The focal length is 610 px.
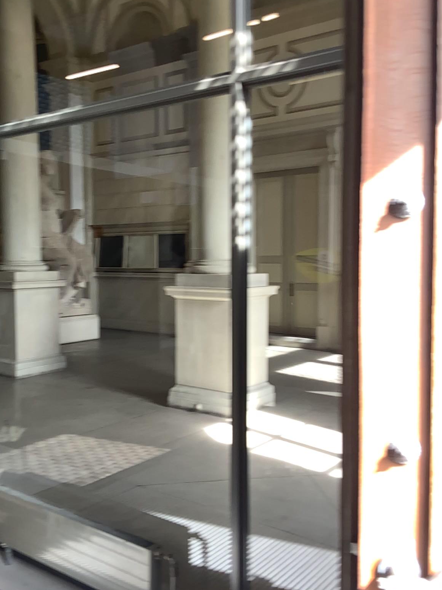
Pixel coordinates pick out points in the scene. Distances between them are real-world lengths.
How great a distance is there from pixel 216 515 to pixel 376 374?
9.27ft

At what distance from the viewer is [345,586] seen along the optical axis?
4.47ft

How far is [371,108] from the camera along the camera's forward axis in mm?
1265

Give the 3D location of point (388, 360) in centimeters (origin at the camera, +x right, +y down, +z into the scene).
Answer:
(35, 14, 129)

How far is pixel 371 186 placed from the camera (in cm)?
128

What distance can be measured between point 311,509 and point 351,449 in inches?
112

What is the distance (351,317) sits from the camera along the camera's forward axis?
132 cm

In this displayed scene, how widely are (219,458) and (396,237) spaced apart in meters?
3.86

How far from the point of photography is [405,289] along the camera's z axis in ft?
4.17

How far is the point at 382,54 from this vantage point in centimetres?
125

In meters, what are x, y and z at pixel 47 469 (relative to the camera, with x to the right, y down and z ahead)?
(-1.30, 1.30, 4.56)

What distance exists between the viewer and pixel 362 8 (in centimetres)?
125

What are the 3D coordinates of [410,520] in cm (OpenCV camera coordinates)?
(40, 48, 130)

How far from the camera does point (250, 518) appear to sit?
3.77m

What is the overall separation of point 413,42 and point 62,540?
8.54 ft

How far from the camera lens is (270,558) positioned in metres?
3.27
